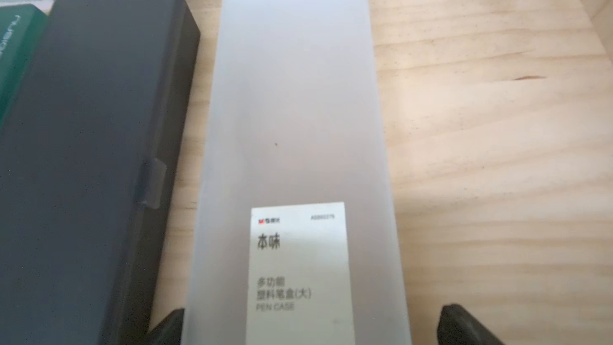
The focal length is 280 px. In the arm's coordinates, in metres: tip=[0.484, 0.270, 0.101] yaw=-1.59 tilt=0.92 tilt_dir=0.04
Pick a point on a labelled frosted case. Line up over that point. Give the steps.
Labelled frosted case: pixel (294, 113)
Spot straight below the gripper: (314, 322)
Error right in the image ≈ -0.006 m
Error up in the image ≈ 0.070 m
Image right, in the arm's axes = (cos(yaw), sin(yaw)) = (cos(-1.59), sin(-1.59)) = (-0.019, -1.000)
Image up, in the arm's axes = (-sin(yaw), cos(yaw)) = (1.000, -0.019)
Move = error right × image right + error up × image up = -0.006 × (-0.019, -1.000) + 0.070 × (1.000, -0.019) = (0.070, 0.005) m
New position = tip + move = (0.484, 0.270) + (0.070, 0.005) = (0.554, 0.275) m
Length of the move = √(0.070² + 0.005²) = 0.070 m
Lined up before moving (within 0.02 m)? 0.070 ≥ 0.02, so no
